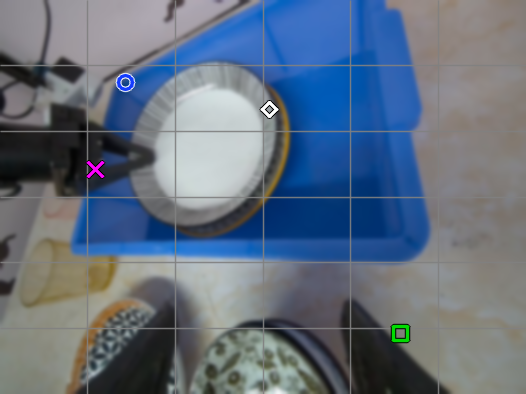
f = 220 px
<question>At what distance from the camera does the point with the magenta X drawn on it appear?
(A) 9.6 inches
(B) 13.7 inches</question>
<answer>(A)</answer>
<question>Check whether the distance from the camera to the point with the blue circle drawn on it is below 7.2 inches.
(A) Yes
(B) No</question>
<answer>(B)</answer>
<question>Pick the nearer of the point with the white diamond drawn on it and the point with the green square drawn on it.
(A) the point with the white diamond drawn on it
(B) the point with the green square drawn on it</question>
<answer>(B)</answer>
